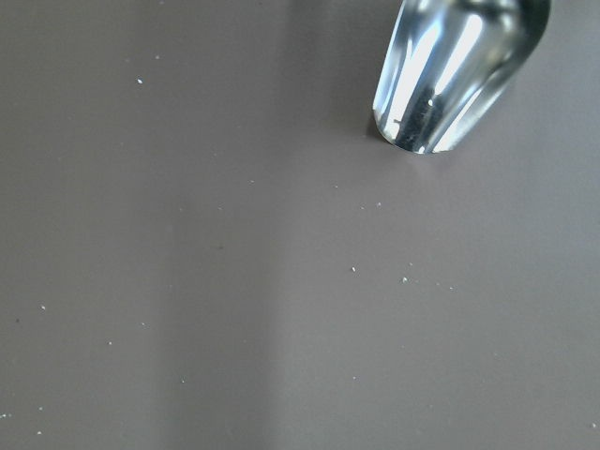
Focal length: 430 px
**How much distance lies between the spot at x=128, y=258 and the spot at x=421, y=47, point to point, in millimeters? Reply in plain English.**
The straight-line distance between the spot at x=128, y=258 and the spot at x=421, y=47 is 274 millimeters.

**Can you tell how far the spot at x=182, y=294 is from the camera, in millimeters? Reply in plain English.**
From the lens, the spot at x=182, y=294 is about 348 millimeters away.

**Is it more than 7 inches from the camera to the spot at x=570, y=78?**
yep

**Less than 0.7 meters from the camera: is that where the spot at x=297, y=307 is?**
yep

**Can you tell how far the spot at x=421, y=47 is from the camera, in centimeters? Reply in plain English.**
Along the camera's viewing axis, the spot at x=421, y=47 is 30.5 centimeters out.

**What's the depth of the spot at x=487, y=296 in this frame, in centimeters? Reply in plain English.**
The spot at x=487, y=296 sits 33.8 centimeters from the camera.

